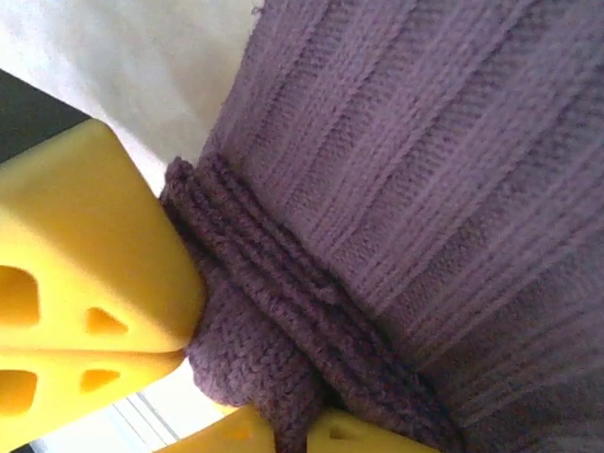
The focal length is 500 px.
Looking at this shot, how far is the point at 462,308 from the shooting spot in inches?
3.06

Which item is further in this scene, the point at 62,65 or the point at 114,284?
the point at 62,65

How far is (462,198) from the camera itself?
0.07m

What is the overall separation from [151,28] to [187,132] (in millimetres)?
23

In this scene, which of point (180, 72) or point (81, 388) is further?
point (180, 72)

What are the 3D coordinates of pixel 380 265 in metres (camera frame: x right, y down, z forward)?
(0.013, 0.007, 0.083)

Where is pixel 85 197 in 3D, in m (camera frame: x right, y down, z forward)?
(-0.031, -0.004, 0.071)

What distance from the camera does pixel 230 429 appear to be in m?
0.08

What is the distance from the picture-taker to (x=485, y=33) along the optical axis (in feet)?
0.20

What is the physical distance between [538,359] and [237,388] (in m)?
0.05

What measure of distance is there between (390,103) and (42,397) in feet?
0.23

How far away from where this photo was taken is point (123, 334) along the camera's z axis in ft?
0.24

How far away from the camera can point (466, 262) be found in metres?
0.07

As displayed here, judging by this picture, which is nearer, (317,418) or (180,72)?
(317,418)

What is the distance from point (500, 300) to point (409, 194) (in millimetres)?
20

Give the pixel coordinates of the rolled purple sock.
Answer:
(268, 316)

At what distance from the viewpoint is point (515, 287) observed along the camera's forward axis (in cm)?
7.2

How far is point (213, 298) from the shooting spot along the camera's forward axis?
88 millimetres
